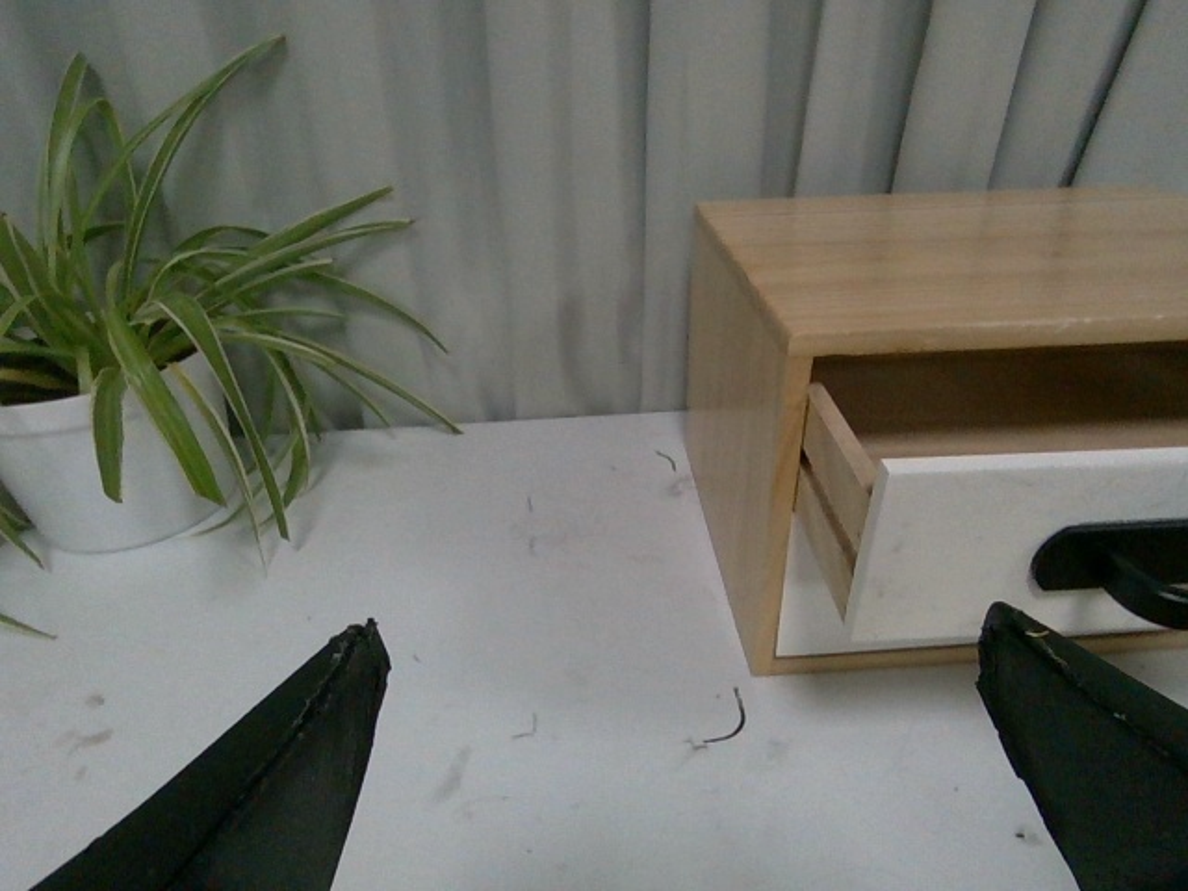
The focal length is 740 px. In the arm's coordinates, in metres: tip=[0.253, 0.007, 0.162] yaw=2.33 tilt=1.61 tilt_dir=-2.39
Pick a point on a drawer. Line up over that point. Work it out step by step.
Drawer: pixel (1003, 546)
Where the gripper would land: below the picture
Error right in the picture ≈ 0.139 m
Error up in the picture ≈ 0.135 m
Picture right, in the arm's axes = (cos(yaw), sin(yaw)) = (cos(2.33), sin(2.33)) = (-0.688, 0.725)
Picture up, in the arm's axes = (-sin(yaw), cos(yaw)) = (-0.725, -0.688)
Move = error right × picture right + error up × picture up = 0.139 × (-0.688, 0.725) + 0.135 × (-0.725, -0.688) = (-0.194, 0.008) m
Goal = tip + move = (0.253, 0.007) + (-0.194, 0.008) = (0.059, 0.015) m
Length of the move = √((-0.194)² + 0.008²) = 0.194 m
Lined up already (within 0.02 m)? 0.194 ≥ 0.02, so no
